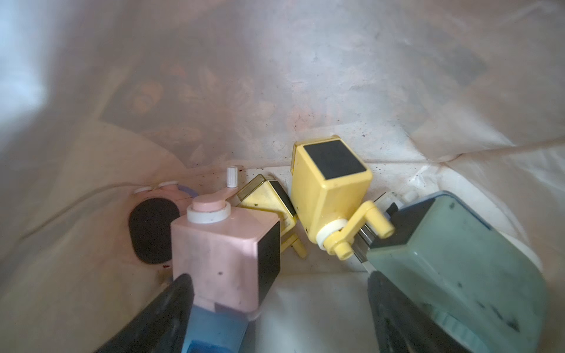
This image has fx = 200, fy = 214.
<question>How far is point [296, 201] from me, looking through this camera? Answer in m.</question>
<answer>Its depth is about 0.178 m.</answer>
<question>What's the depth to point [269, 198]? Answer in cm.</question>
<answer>Maybe 19.7 cm.</answer>
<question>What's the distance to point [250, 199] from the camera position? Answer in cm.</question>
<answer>It's roughly 20.1 cm from the lens.</answer>
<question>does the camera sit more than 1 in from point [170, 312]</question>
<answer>Yes</answer>
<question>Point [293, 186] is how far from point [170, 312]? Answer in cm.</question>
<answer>About 12.3 cm apart.</answer>
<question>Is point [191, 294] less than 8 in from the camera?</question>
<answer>Yes</answer>
